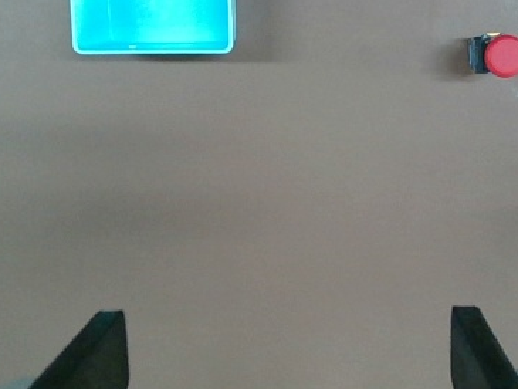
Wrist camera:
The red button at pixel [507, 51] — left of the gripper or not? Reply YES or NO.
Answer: NO
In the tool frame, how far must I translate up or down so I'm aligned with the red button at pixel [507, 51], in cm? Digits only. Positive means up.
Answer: 8.9
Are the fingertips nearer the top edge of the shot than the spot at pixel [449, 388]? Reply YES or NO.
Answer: YES
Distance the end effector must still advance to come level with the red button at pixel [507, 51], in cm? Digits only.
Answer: 34.0
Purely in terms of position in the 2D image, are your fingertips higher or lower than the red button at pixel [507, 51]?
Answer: lower
